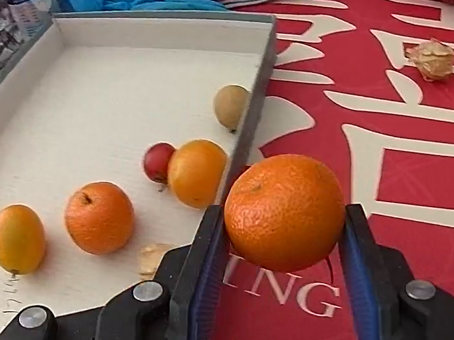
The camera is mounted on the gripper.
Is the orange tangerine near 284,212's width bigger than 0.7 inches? Yes
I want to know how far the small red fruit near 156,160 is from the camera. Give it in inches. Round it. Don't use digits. Eight inches
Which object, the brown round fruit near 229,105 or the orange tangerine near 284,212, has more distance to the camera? The brown round fruit
